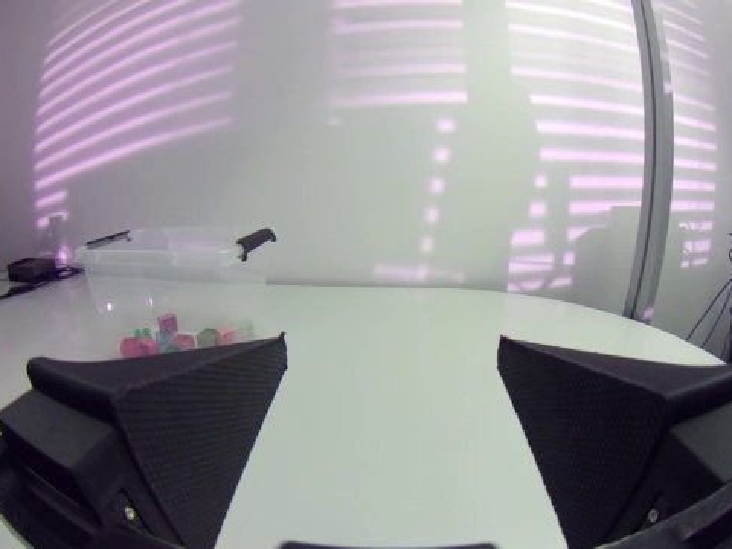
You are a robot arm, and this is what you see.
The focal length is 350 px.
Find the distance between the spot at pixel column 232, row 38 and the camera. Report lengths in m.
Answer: about 0.676 m
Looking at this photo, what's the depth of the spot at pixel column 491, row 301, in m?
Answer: about 0.713 m
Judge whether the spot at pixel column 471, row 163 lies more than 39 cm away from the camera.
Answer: yes
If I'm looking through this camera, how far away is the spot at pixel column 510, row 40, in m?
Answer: about 0.642 m
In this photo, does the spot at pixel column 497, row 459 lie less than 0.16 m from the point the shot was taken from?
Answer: no
